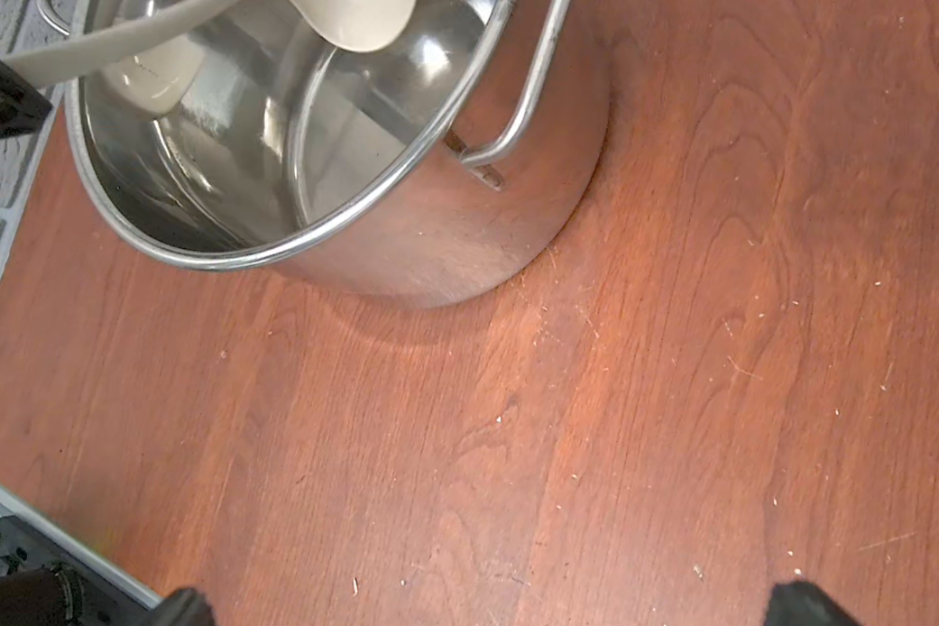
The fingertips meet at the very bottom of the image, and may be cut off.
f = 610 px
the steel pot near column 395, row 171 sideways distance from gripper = Left by 40 millimetres.
